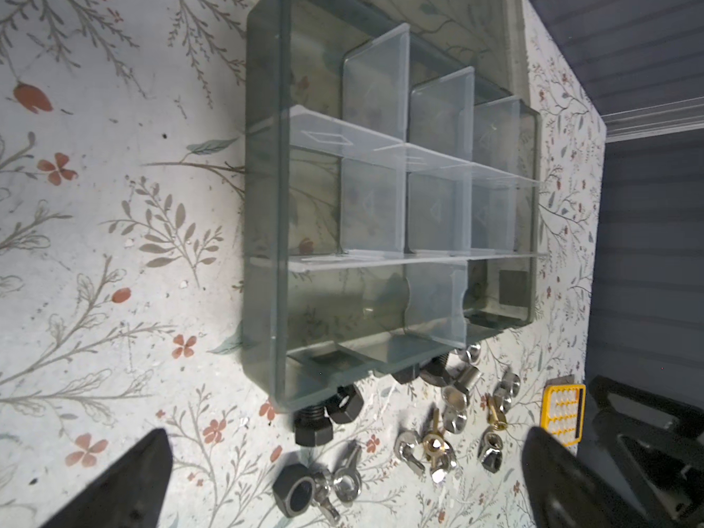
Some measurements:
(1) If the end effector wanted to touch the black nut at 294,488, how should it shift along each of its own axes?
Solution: 30 millimeters left, 133 millimeters down, 71 millimeters forward
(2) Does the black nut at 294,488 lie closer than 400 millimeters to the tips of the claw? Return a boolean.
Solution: True
